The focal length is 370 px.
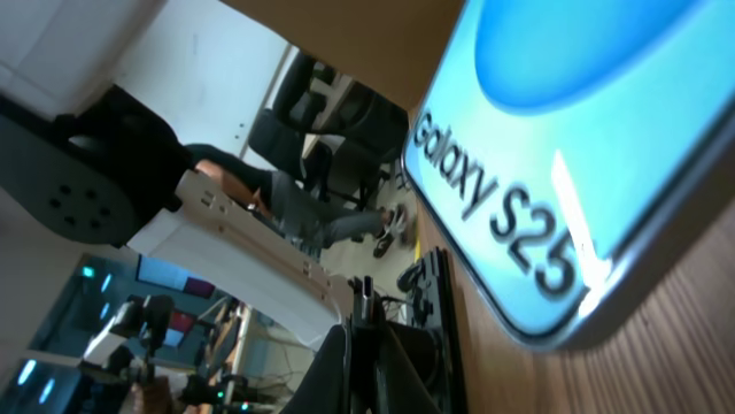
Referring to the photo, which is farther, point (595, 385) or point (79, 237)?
point (595, 385)

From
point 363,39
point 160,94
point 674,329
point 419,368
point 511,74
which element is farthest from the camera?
point 160,94

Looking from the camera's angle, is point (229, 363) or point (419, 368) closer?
point (419, 368)

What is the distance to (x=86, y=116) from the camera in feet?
0.73

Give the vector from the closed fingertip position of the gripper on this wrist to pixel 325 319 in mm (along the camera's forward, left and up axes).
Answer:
(236, 34, -66)

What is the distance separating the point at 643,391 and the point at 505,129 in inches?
11.81

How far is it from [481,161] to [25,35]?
224 mm

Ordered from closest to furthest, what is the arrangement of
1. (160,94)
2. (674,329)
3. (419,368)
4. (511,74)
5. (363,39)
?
(511,74) → (674,329) → (419,368) → (363,39) → (160,94)

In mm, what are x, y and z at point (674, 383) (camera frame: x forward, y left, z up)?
(246, -207, -118)

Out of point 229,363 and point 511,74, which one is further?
point 229,363

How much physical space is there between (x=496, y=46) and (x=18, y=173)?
0.25m

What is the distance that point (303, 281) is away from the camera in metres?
0.32

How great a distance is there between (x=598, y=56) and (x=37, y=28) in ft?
0.77

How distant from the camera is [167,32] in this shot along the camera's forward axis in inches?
110.95

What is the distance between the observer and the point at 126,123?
0.25 m

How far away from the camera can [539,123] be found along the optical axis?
0.05m

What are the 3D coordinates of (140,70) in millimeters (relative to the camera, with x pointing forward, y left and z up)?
(2894, 1750, 1057)

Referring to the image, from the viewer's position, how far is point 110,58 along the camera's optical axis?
0.20m

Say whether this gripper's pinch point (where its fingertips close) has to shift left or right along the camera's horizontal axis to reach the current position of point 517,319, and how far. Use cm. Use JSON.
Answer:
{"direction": "right", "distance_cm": 2.0}

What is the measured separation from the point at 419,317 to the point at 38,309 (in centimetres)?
432.2

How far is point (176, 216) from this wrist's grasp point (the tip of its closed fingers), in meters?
0.20

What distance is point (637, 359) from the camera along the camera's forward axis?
0.27 m

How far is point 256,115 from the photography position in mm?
3109

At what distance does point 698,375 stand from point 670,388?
20mm

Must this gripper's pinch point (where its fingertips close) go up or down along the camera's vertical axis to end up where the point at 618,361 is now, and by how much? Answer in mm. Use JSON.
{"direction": "down", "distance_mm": 83}

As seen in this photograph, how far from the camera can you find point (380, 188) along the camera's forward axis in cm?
241.1

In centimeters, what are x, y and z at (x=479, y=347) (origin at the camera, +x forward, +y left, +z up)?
(40.8, -12.7, -15.6)
